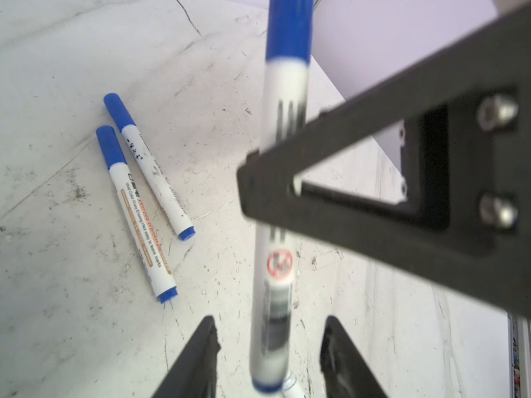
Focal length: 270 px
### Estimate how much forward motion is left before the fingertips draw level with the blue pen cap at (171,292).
2.9 inches

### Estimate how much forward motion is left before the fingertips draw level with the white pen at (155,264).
3.3 inches

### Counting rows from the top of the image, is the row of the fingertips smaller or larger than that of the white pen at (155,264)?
larger

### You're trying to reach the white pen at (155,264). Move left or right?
left

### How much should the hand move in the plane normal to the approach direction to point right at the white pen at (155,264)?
3.1 inches left and 1.9 inches down

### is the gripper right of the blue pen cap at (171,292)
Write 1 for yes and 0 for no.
1

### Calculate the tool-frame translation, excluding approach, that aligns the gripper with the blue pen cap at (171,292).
2.7 inches left and 2.5 inches down

